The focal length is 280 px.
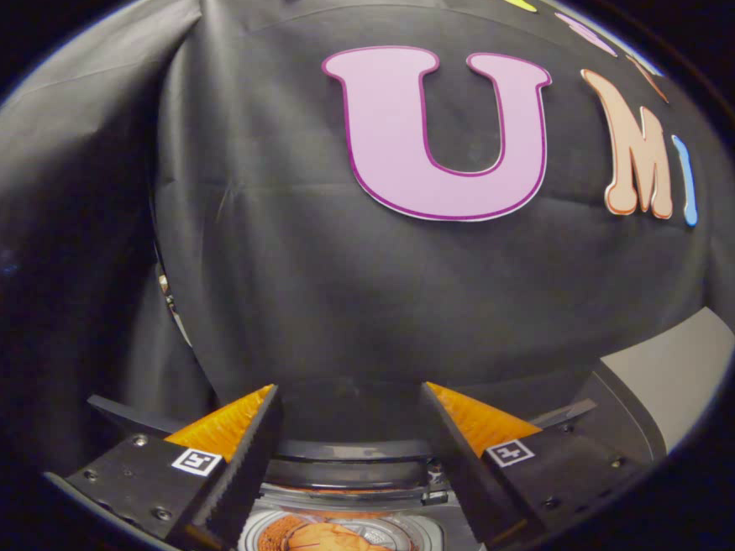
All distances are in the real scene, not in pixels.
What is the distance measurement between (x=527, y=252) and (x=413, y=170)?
21.4 cm

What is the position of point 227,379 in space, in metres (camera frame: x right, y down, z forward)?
(-0.220, 0.188, 0.366)

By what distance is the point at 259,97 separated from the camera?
0.269m

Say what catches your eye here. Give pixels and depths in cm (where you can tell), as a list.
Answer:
- pale grey panel [673,371]
- black cloth wall [346,287]: 38.9 cm
- orange garment [337,548]
- washing machine [431,529]

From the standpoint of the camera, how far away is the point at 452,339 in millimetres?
415

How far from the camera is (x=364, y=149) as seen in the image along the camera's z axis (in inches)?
12.67

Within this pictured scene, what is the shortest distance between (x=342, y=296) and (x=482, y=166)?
0.288m

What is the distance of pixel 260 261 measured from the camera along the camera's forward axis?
0.362 meters

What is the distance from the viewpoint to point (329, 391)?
431mm

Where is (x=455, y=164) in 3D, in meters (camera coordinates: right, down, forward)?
(0.118, -0.168, 0.324)

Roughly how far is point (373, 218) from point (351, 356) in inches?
9.69

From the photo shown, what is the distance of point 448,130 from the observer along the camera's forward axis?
30.4cm

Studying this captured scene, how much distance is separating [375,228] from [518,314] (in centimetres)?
27.9

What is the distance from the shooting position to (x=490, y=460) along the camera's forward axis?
0.064 metres

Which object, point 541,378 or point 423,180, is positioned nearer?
point 423,180

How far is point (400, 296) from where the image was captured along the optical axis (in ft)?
1.292

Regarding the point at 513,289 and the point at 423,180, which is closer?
the point at 423,180

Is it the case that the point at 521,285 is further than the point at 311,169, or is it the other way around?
the point at 521,285
